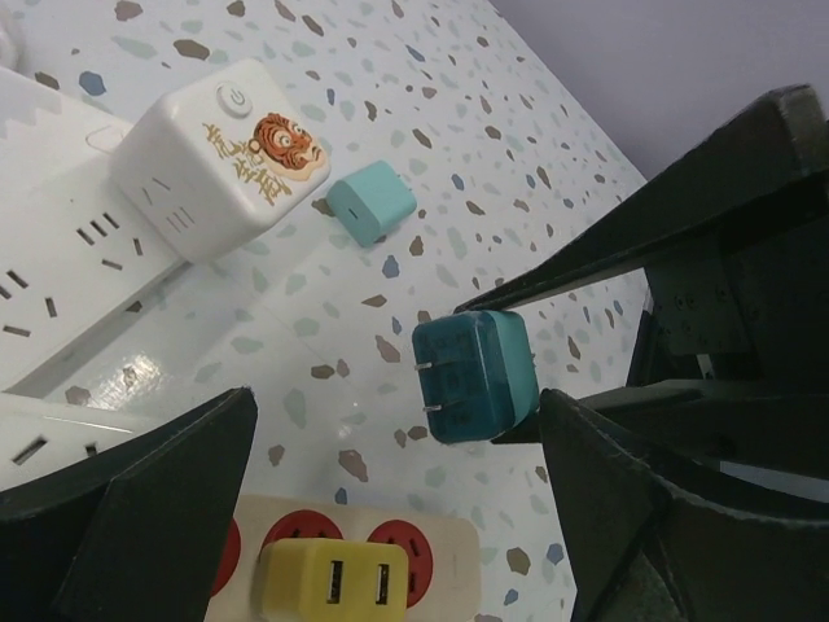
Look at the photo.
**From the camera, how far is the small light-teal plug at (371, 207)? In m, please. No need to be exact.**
0.31 meters

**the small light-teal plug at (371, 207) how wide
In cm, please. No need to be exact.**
5 centimeters

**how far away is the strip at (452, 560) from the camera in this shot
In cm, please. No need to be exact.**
24 centimeters

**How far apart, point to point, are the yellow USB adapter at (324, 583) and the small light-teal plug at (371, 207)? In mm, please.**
212 millimeters

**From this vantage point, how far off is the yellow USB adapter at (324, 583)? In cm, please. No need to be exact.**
16 centimeters

